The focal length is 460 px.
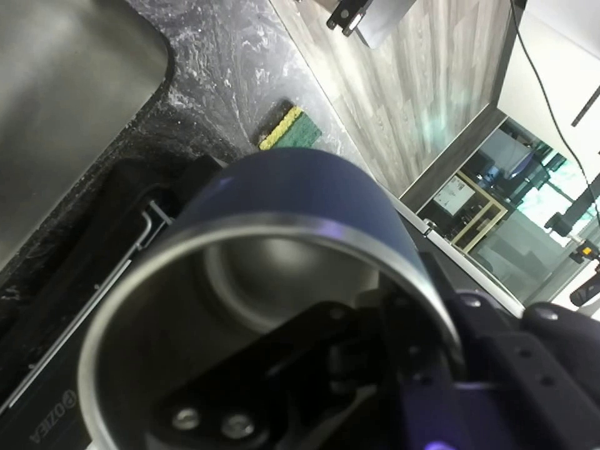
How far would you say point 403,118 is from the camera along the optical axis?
3.752 meters

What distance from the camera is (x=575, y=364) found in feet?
0.349

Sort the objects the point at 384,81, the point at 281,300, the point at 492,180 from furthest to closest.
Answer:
the point at 492,180 → the point at 384,81 → the point at 281,300

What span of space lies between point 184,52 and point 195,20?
26 millimetres

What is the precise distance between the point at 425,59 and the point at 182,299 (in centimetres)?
341.2

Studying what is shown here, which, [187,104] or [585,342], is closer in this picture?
[585,342]

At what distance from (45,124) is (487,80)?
4855mm

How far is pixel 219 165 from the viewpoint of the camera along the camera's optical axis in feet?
1.347

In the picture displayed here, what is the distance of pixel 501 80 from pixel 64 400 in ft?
16.608

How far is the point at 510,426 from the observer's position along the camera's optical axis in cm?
8.2

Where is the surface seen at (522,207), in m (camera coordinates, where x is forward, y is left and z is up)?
(5.459, -2.733, 0.219)

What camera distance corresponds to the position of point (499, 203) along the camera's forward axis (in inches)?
220.27

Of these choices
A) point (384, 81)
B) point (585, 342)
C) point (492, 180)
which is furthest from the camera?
point (492, 180)

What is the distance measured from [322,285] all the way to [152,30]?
0.816ft

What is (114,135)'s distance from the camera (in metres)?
0.406

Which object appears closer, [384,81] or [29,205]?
[29,205]

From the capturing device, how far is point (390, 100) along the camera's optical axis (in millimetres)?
3310

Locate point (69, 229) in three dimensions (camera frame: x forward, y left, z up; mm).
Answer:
(431, 208, -4)

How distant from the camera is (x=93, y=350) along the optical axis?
119 millimetres

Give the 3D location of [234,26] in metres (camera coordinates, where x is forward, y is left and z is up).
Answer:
(0.388, 0.054, 0.166)

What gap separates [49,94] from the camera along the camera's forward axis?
43.7 centimetres

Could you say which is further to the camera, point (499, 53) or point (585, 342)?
point (499, 53)

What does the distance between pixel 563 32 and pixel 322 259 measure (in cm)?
388.7
